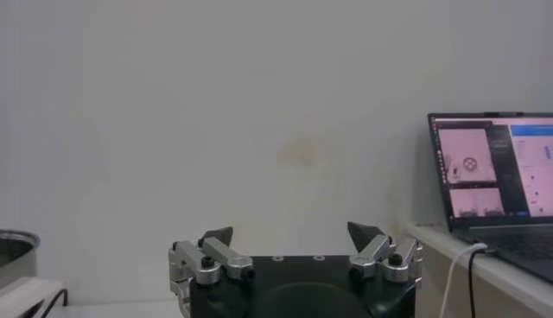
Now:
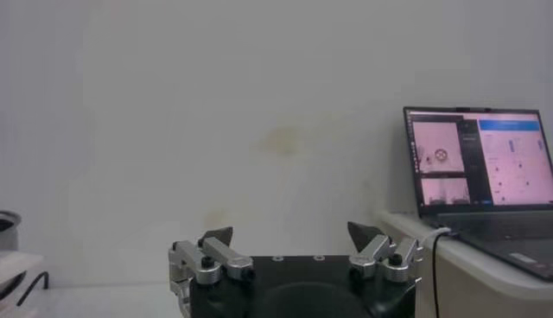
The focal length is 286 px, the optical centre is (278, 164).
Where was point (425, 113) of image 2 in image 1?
[451, 120]
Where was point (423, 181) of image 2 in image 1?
[452, 191]
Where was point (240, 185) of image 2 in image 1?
[259, 198]
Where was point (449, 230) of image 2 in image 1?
[486, 246]
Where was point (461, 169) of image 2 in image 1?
[493, 179]
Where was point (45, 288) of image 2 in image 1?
[64, 305]
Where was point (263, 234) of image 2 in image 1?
[283, 249]
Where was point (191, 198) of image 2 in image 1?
[209, 212]
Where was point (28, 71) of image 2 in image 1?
[48, 88]
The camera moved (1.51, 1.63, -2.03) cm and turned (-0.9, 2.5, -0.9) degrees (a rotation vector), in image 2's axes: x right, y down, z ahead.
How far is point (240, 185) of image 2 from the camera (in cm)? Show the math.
Same point in image 1: (259, 198)
Lens distortion: small
Corrected for the turn = (259, 198) rotated by (0.9, -2.5, 0.9) degrees = (246, 193)
Shift in y = 193 − 185 = 8 px, too small to triangulate
Depth by eye ≈ 64.8 cm
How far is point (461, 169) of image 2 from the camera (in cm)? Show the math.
Same point in image 1: (493, 179)
Lens distortion: small
Corrected for the turn = (493, 179) rotated by (0.9, -2.5, 0.9) degrees = (474, 177)
Shift in x = 474 − 461 = 13 px
Pixels from centre = 474 − 278 = 196 px
Depth = (focal length × move right − pixels from centre × move ahead) ÷ shift = (286 × 1.51 − 196 × (-2.03)) ÷ 13 = (431.86 − (-397.88)) ÷ 13 = 829.74 ÷ 13 = 63.8 cm
